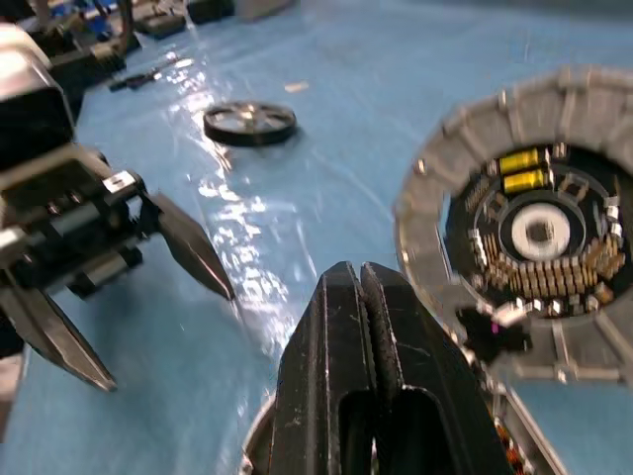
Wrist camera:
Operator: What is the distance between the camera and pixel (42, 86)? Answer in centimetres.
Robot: About 15 cm.
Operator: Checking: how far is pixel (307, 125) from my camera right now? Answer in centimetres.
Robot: About 36 cm.
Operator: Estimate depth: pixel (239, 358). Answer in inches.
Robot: About 7 in.
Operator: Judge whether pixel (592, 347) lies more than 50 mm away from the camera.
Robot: Yes.
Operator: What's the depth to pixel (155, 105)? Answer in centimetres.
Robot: About 50 cm.
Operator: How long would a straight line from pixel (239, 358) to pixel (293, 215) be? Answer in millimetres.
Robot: About 104 mm.
